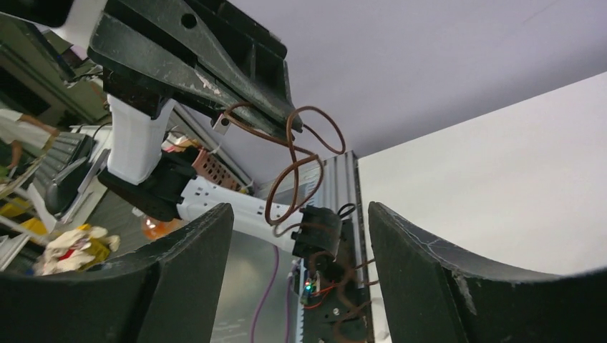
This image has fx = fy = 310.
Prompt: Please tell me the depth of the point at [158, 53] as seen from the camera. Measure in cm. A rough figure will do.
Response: 16 cm

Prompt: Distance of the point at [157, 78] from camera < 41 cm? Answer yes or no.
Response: yes

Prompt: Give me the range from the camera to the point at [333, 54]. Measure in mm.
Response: 620 mm

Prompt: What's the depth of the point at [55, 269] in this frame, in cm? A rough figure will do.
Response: 255 cm

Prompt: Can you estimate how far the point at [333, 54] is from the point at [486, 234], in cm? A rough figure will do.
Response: 43 cm

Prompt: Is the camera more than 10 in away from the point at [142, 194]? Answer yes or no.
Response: yes

